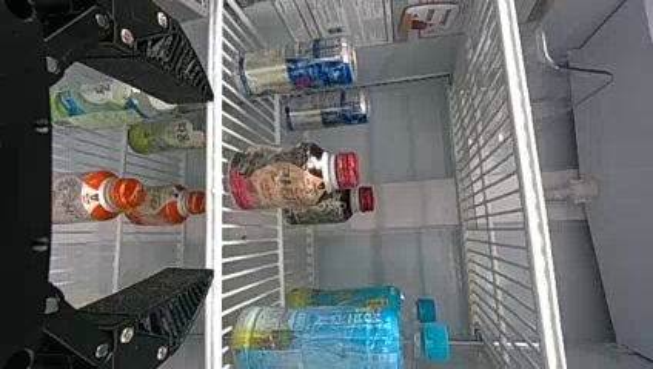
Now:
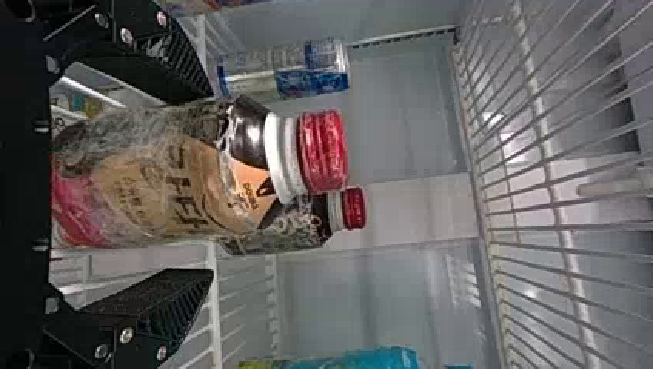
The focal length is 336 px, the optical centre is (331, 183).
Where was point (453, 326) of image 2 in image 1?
[437, 288]
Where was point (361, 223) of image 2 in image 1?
[370, 207]
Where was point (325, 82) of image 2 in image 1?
[353, 118]
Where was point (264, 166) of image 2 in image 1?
[321, 176]
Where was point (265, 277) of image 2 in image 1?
[306, 244]
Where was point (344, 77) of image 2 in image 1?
[364, 116]
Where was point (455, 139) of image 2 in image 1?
[447, 153]
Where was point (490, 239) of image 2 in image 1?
[465, 226]
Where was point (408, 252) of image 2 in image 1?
[408, 234]
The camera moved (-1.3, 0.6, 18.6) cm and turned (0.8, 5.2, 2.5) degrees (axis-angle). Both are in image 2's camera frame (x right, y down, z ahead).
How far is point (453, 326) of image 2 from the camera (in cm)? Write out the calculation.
In image 1: (437, 288)
Lens distortion: small
With the camera's turn undone = (437, 288) rotated by (-0.8, -5.2, -2.5) degrees = (409, 287)
Disparity in x = 409 - 453 = -44 px
Pixels from centre = 409 - 331 = 78 px
Depth = (focal length * move right - pixels from centre * move ahead) / disparity = (336 * (-1.3) - 78 * 18.6) / (-44) = (-436.8 - 1450.8) / (-44) = -1887.6 / (-44) = 42.9 cm
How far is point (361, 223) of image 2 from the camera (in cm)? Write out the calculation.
In image 1: (370, 207)
Lens distortion: small
With the camera's turn undone = (370, 207) rotated by (-0.8, -5.2, -2.5) degrees = (340, 210)
Disparity in x = 340 - 361 = -21 px
Pixels from centre = 340 - 331 = 9 px
Depth = (focal length * move right - pixels from centre * move ahead) / disparity = (336 * (-1.3) - 9 * 18.6) / (-21) = (-436.8 - 167.4) / (-21) = -604.2 / (-21) = 28.8 cm
